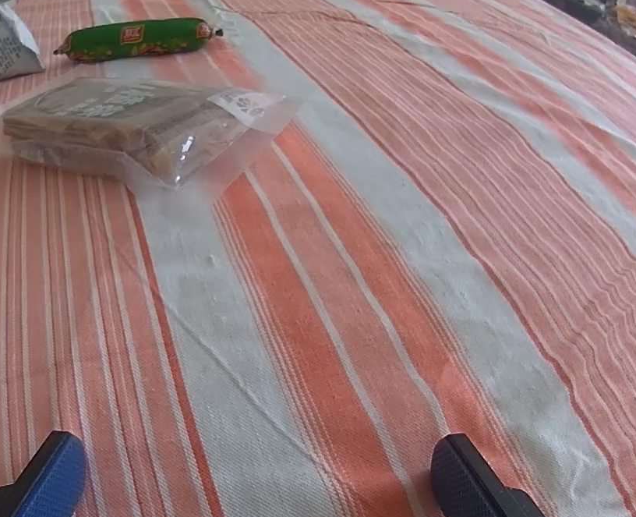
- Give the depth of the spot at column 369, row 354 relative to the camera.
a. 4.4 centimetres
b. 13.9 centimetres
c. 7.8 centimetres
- b
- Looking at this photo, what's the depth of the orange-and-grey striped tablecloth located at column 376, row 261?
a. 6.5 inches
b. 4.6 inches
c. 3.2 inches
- a
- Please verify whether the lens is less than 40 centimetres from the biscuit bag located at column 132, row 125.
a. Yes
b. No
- a
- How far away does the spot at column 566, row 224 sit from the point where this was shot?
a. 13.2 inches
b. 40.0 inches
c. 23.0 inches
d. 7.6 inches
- d
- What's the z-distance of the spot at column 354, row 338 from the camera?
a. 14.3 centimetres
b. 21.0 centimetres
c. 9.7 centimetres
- a
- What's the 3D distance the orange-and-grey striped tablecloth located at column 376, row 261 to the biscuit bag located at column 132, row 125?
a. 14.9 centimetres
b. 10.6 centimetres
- b
